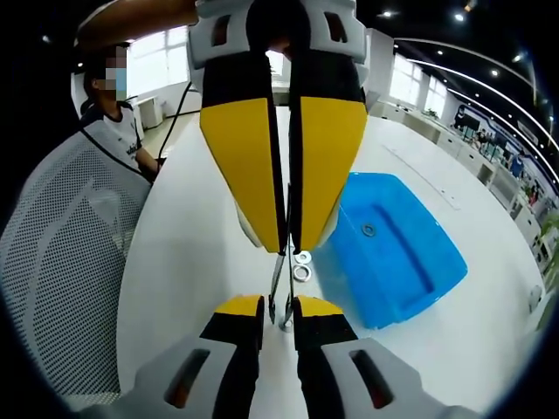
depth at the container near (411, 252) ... 18.4 cm.
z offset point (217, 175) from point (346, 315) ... 14.5 cm.
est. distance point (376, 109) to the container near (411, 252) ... 400.9 cm.
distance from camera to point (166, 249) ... 17.2 cm.
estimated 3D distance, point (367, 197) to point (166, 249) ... 25.9 cm.
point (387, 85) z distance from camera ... 302.2 cm.
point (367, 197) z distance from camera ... 23.4 cm.
